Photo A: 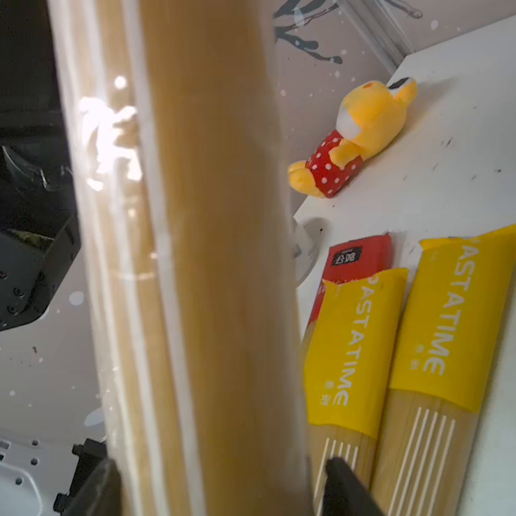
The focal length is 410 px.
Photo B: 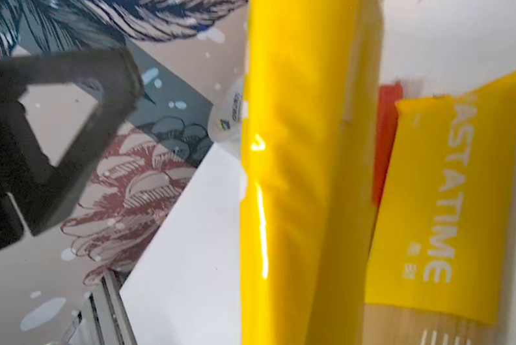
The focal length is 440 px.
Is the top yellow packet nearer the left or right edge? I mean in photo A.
right
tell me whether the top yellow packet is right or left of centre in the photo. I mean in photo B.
right
